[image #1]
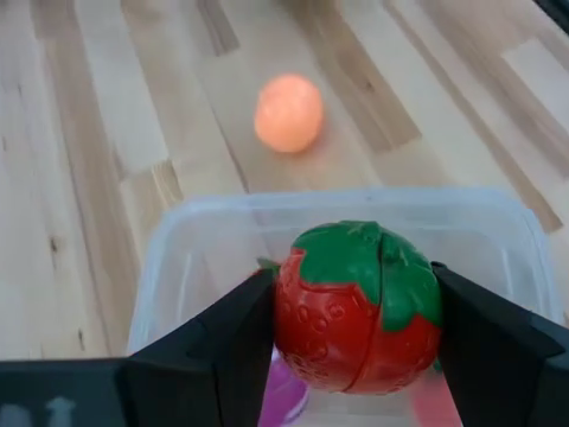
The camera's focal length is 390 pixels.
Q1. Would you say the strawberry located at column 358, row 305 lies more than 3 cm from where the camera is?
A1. Yes.

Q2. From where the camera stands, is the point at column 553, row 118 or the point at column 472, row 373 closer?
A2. The point at column 472, row 373 is nearer the lens.

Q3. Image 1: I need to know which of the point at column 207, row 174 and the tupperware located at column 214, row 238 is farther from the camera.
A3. I think the point at column 207, row 174.

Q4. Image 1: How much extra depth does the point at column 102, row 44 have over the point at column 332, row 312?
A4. Looks like 29.0 cm.

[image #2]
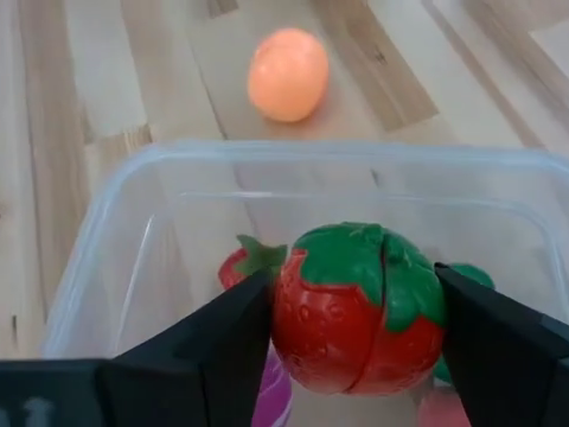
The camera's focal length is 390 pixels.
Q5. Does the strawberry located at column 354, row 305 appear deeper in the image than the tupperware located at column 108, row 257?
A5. No.

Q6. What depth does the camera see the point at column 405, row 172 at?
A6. Approximately 13.5 cm.

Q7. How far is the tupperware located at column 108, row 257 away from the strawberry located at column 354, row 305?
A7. ~9.2 cm

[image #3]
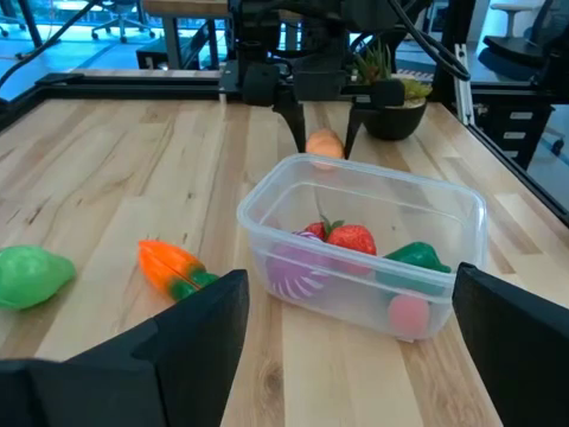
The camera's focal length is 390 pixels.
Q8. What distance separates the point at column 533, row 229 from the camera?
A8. 39.9 cm.

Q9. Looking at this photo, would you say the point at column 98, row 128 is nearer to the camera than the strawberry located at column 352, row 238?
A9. No.

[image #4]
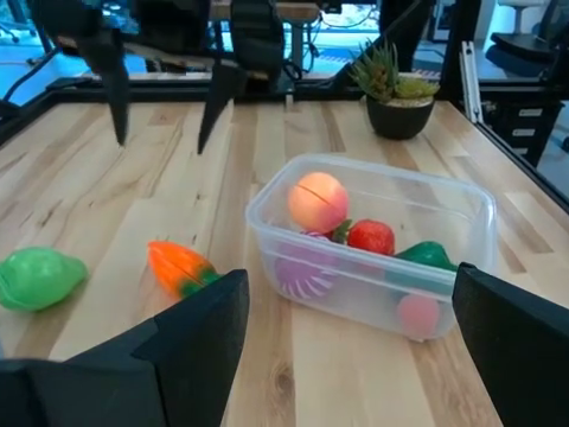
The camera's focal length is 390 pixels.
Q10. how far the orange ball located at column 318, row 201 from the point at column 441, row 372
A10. About 15.5 cm apart.

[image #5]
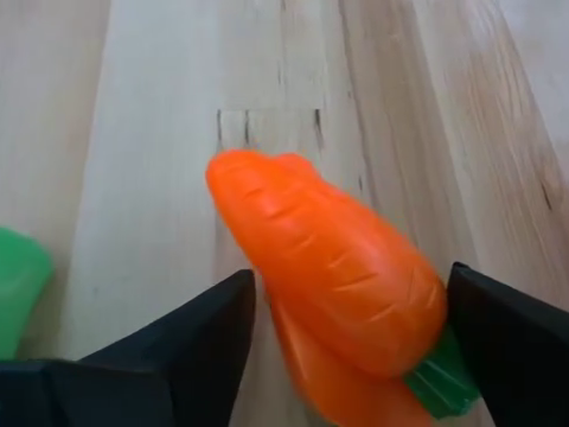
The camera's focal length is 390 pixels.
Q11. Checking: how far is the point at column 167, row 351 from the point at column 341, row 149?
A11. It comes to 8.9 cm.

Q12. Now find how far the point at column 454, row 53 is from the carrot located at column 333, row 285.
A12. 11.7 cm

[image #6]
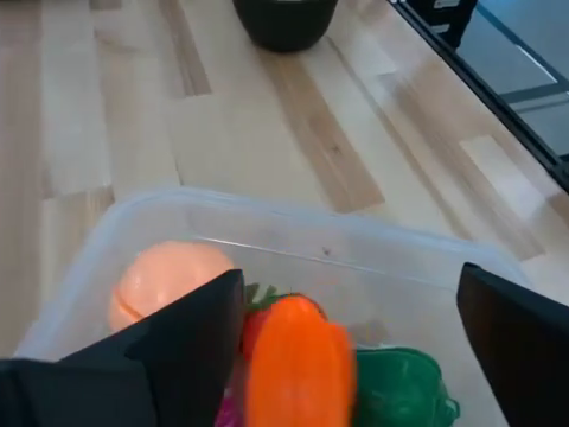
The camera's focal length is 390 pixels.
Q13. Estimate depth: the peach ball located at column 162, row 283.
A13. I'd say 14.5 cm.

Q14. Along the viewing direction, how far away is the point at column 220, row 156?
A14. It's roughly 29.2 cm from the lens.

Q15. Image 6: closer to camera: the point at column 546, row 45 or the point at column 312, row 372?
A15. I'd say the point at column 312, row 372.

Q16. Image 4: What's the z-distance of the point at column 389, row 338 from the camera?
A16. The point at column 389, row 338 sits about 28.6 cm away.

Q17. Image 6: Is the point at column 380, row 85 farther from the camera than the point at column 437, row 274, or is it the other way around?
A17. The point at column 380, row 85 is further away.

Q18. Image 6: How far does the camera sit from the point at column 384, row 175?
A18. Its depth is about 28.6 cm.

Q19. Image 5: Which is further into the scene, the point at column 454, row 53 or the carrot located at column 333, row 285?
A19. The point at column 454, row 53 sits farther back.

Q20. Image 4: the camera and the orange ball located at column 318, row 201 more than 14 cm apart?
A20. Yes.

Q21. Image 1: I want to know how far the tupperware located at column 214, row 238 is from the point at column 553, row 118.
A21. It's about 24.5 cm.

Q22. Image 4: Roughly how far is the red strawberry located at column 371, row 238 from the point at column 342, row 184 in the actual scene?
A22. It comes to 6.1 cm.

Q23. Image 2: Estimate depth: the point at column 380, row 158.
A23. That's 13.1 cm.

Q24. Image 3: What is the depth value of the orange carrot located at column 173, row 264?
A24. Looks like 30.9 cm.

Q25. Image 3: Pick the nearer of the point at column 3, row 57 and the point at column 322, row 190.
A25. The point at column 322, row 190 sits closer.

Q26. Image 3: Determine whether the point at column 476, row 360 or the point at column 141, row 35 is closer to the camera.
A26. Looks like the point at column 476, row 360.

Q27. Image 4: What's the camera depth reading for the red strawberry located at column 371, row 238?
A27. Roughly 32.1 cm from the viewpoint.

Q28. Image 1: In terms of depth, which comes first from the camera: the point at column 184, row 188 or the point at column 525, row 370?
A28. The point at column 525, row 370 sits closer.

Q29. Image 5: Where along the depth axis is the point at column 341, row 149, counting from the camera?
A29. 13.1 cm from the camera.

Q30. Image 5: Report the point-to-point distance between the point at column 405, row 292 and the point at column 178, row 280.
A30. Roughly 6.5 cm in a straight line.

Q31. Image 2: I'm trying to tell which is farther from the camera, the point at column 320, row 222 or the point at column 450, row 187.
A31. The point at column 320, row 222 is further.

